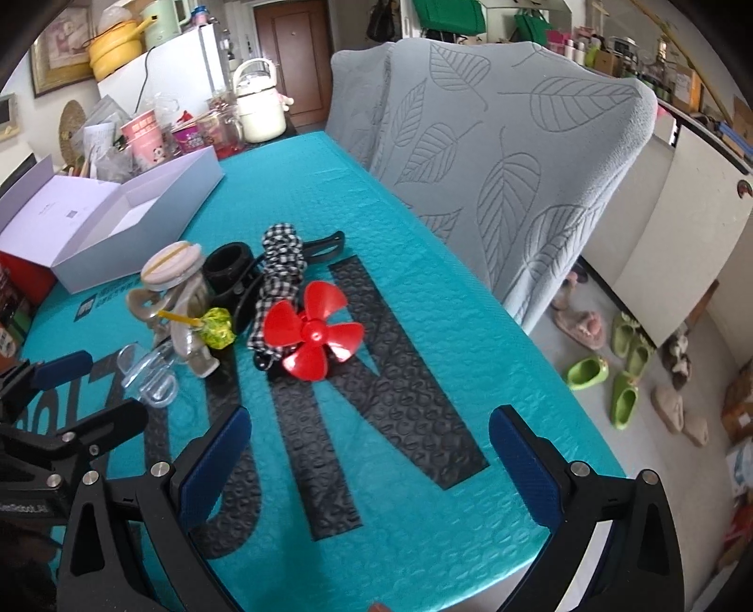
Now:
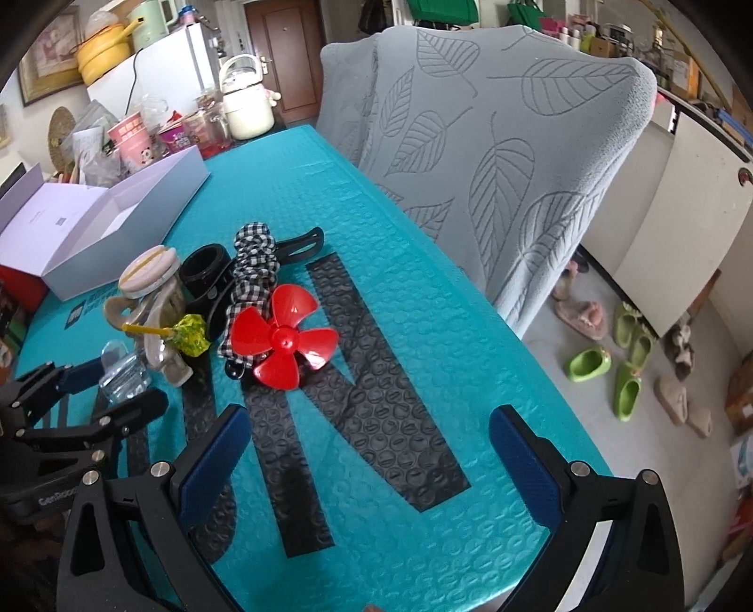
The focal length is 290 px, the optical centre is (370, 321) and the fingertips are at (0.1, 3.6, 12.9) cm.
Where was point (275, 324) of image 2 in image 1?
[305, 318]
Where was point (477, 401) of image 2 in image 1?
[493, 390]
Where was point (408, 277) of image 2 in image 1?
[427, 280]
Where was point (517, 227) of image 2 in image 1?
[522, 237]
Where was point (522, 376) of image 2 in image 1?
[532, 371]
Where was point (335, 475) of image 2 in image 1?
[362, 459]
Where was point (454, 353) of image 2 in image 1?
[471, 348]
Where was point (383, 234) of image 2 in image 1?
[401, 239]
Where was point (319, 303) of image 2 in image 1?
[346, 300]
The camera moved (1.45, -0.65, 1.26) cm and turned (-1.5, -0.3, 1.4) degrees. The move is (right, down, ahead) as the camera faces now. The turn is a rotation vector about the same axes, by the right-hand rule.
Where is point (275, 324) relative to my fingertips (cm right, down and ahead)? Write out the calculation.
Same point in image 1: (305, 318)
Lens distortion: too large to triangulate
Depth ≈ 14.1 cm
Right of the camera ≈ -4.8 cm
Down from the camera ≈ 0.2 cm
From the fingertips = (right, down, depth) − fingertips = (-4.8, 0.2, 14.1) − (0.1, 3.6, 12.9) = (-4.9, -3.4, 1.2) cm
Between the fingers? no
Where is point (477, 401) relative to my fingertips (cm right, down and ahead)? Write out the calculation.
Same point in image 1: (493, 390)
Lens distortion: small
With the camera's turn undone = (493, 390) rotated by (1.5, 0.3, -1.4) degrees = (496, 379)
Disparity in y = 379 − 401 = -22 px
Pixels from centre = 379 − 321 = 58 px
Depth = (focal length × move down − pixels from centre × move ahead) / disparity = (290 × (-0.65) − 58 × 1.26) / (-22) = (-188.5 − 73.08) / (-22) = -261.58 / (-22) = 11.9 cm
Right of the camera ≈ 4.8 cm
Down from the camera ≈ 3.5 cm
From the fingertips = (right, down, depth) − fingertips = (4.8, 3.5, 11.9) − (0.1, 3.6, 12.9) = (4.7, -0.1, -1.0) cm
Between the fingers? maybe
